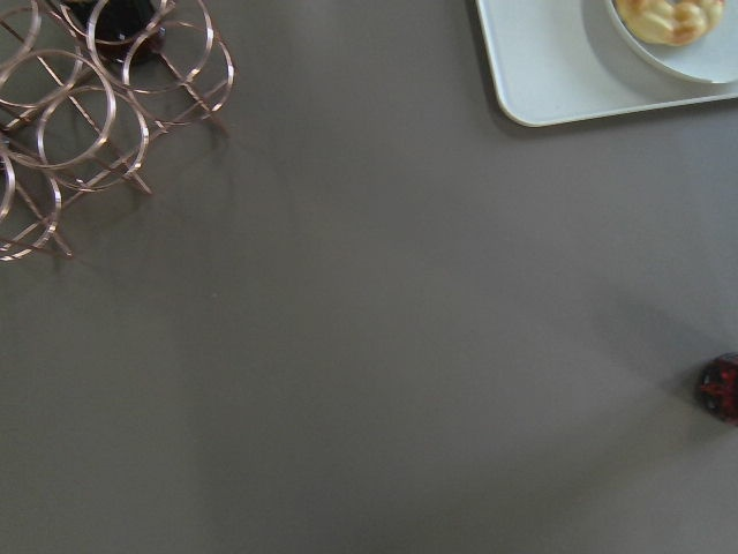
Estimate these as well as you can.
Input: The spot at (x=197, y=313) is how far from the camera, in inches? Round it. Number only.
Output: 18
Input: Estimate how far from the lens the spot at (x=238, y=413) is. Report lengths in inches. Round it. Number only.
Output: 18
Input: Now find how far the spot at (x=197, y=313) is from the spot at (x=540, y=113). Report lengths in inches. Round it. Number only.
Output: 14
Input: What is the distance between the camera and the spot at (x=98, y=230), in inches? Round it. Number only.
Output: 18
Input: Say how far the spot at (x=369, y=77) is from the spot at (x=411, y=469). Report lengths in inches. Round it. Number only.
Output: 14
Input: For this image, determine the depth of the spot at (x=479, y=397). Report lengths in inches. Round it. Number only.
Output: 18
Input: If you stretched a string from the spot at (x=98, y=230) straight to the spot at (x=479, y=397), how long would it be, in inches? Round it. Number only.
Output: 14
